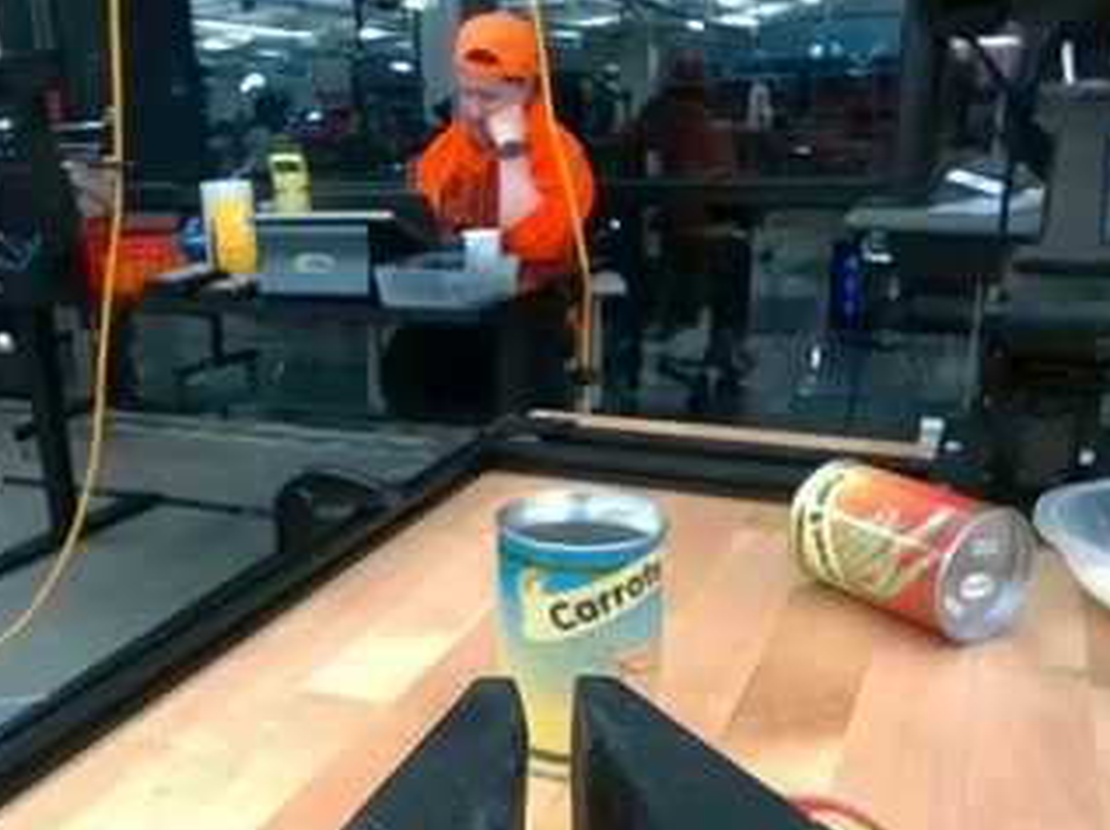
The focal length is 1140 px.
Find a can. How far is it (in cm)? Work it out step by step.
Pixel: (894, 541)
Endpoints: (792, 514), (1022, 588)
Size in the image = sqrt((1022 - 792)^2 + (588 - 514)^2) = 242 px
True size: about 11.6 cm
Distance from the camera = focal length * true size / size in the image = 1140 * 11.6 / 242 = 54.6 cm
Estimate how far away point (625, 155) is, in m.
3.437
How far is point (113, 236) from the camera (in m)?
2.328
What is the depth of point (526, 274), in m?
2.172
